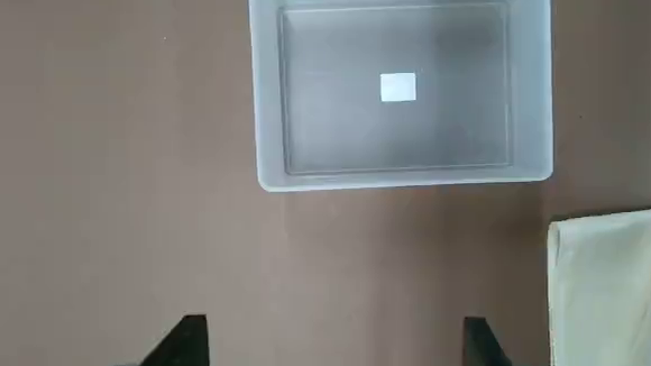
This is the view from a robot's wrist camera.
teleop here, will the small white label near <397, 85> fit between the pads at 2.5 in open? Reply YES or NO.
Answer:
YES.
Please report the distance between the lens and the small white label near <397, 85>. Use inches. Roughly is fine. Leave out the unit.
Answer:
22
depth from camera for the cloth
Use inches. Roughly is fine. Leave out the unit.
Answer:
22
